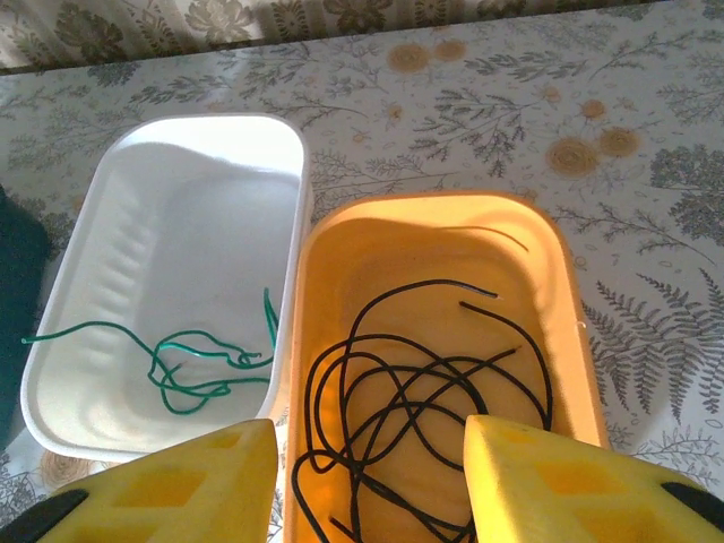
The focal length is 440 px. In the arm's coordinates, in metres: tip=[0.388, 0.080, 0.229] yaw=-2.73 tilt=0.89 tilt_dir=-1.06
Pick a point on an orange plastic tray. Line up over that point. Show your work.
Orange plastic tray: pixel (487, 240)
Where the gripper would land: (407, 467)
Error right in the image ≈ 0.066 m
Error up in the image ≈ 0.148 m
Image right, in the arm's axes = (cos(yaw), sin(yaw)) = (cos(-2.73), sin(-2.73)) = (-0.916, -0.400)
Image up, in the arm's axes = (-sin(yaw), cos(yaw)) = (0.400, -0.916)
Move = error right * image right + error up * image up = 0.066 * (-0.916, -0.400) + 0.148 * (0.400, -0.916) = (-0.001, -0.162) m
Goal = tip + move = (0.388, 0.080) + (-0.001, -0.162) = (0.387, -0.082) m
Length of the move = sqrt((-0.001)^2 + (-0.162)^2) = 0.162 m
Lined up already (within 0.02 m)? 0.162 >= 0.02, so no
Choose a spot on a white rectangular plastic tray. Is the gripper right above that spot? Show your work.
White rectangular plastic tray: pixel (197, 212)
Where the gripper would land: (407, 467)
Error right in the image ≈ -0.167 m
Error up in the image ≈ 0.202 m
Image right, in the arm's axes = (cos(yaw), sin(yaw)) = (cos(-2.73), sin(-2.73)) = (-0.916, -0.400)
Image up, in the arm's axes = (-sin(yaw), cos(yaw)) = (0.400, -0.916)
Move = error right * image right + error up * image up = -0.167 * (-0.916, -0.400) + 0.202 * (0.400, -0.916) = (0.234, -0.118) m
Goal = tip + move = (0.388, 0.080) + (0.234, -0.118) = (0.622, -0.038) m
Length of the move = sqrt(0.234^2 + (-0.118)^2) = 0.262 m
Lined up (within 0.02 m)? 0.262 >= 0.02, so no
